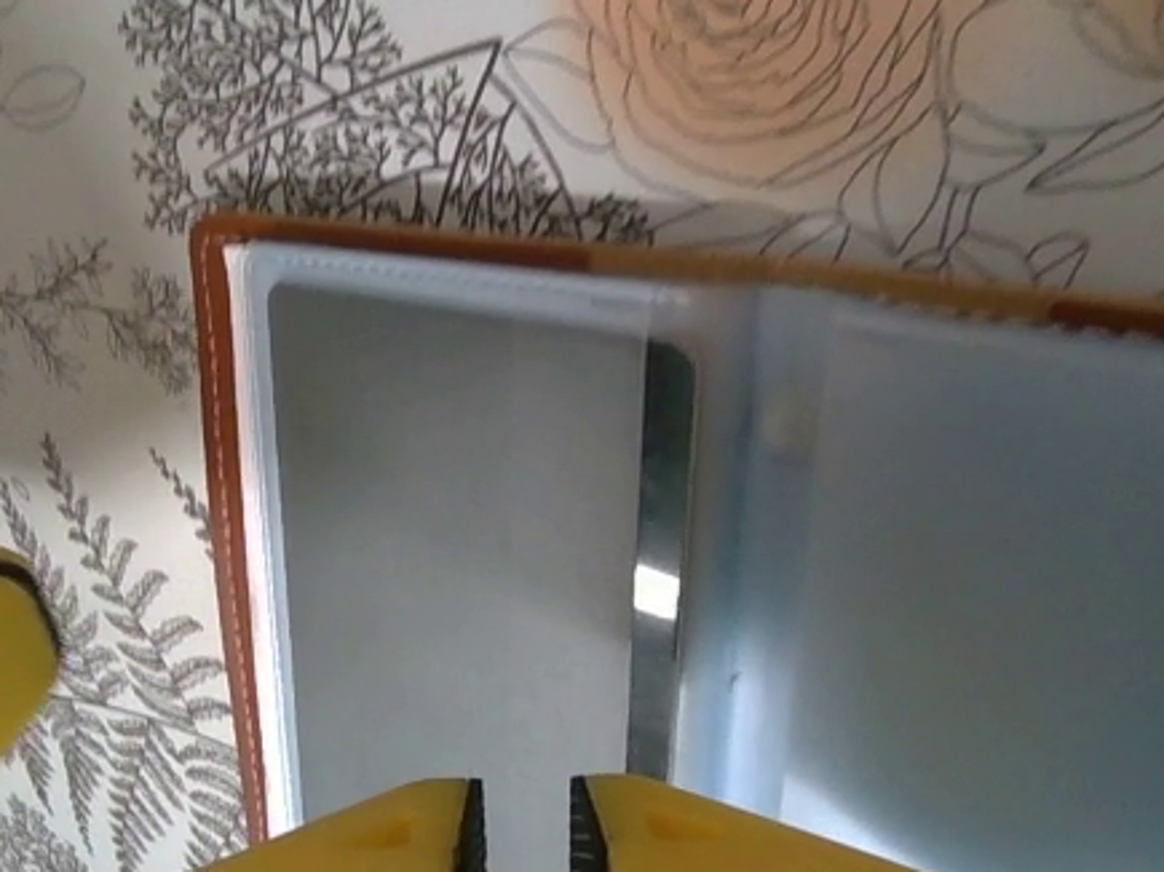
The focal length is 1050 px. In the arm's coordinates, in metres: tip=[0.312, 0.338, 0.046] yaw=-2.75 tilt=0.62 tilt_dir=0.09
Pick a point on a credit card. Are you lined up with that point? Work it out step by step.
Credit card: pixel (664, 477)
Going straight down, the gripper lands at: (644, 714)
Error right in the picture ≈ 0.003 m
Error up in the picture ≈ 0.027 m
Picture right, in the arm's axes = (cos(yaw), sin(yaw)) = (cos(-2.75), sin(-2.75)) = (-0.924, -0.382)
Picture up, in the arm's axes = (-sin(yaw), cos(yaw)) = (0.382, -0.924)
Move = error right × picture right + error up × picture up = 0.003 × (-0.924, -0.382) + 0.027 × (0.382, -0.924) = (0.008, -0.026) m
Goal = tip + move = (0.312, 0.338) + (0.008, -0.026) = (0.320, 0.312) m
Distance to move = √(0.008² + (-0.026)²) = 0.027 m
Lined up (within 0.02 m)? 0.027 ≥ 0.02, so no
